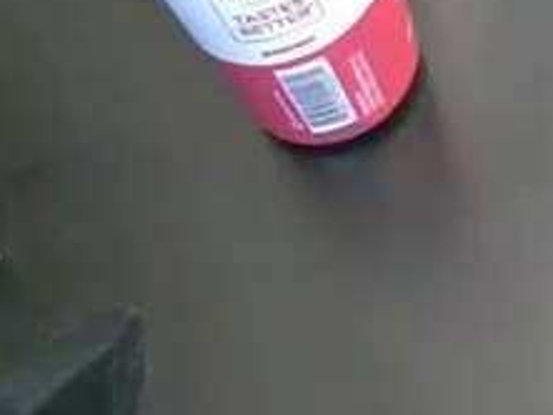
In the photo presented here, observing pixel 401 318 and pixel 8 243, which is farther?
pixel 8 243

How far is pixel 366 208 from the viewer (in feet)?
0.89

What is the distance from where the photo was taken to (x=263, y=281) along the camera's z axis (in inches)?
10.74

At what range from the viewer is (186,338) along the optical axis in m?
0.27

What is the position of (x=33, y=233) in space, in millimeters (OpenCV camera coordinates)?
(-93, 10, 315)

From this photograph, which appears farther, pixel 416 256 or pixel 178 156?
pixel 178 156

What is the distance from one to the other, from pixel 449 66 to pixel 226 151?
86mm

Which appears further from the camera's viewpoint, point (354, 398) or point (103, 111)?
point (103, 111)

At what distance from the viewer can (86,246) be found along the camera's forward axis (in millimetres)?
304

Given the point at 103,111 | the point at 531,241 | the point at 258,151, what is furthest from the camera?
the point at 103,111

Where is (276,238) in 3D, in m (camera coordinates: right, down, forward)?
(0.000, 0.011, 0.278)

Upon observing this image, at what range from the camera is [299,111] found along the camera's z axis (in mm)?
257

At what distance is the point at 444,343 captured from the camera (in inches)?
9.57

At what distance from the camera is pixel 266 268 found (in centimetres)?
27.4

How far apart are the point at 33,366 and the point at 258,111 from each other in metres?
0.19

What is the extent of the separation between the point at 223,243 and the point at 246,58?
0.08 m

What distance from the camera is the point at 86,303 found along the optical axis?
0.29 metres

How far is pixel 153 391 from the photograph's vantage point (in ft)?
0.89

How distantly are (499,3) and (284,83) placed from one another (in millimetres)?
94

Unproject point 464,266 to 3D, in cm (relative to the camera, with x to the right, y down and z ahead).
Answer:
(5.9, 1.8, 25.0)

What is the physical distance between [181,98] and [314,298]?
102mm

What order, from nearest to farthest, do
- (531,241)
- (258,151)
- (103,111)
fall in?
(531,241), (258,151), (103,111)

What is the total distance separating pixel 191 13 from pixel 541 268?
127mm
